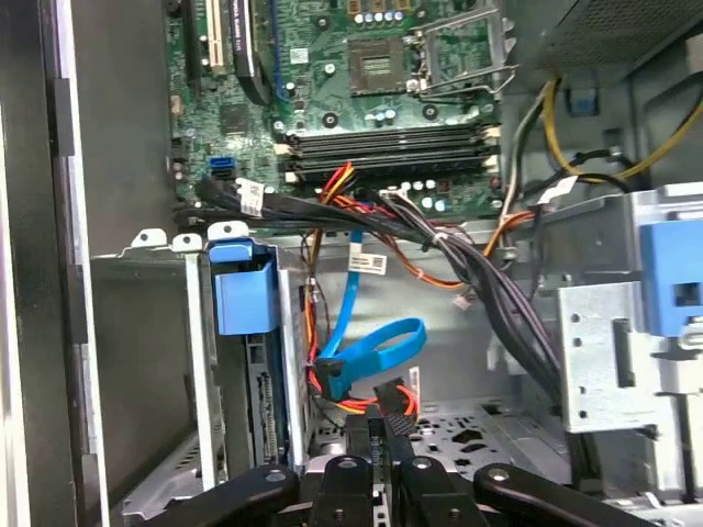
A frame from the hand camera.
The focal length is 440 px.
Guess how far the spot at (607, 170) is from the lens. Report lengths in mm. 329 mm from the camera.
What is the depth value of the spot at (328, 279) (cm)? It's 33.9 cm away.
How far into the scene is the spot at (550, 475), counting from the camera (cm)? Depth: 20.4 cm.
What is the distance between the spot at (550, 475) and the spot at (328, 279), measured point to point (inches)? Roughly 7.7 in in a straight line.
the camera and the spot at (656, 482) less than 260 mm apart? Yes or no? yes
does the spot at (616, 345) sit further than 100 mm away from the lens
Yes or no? yes
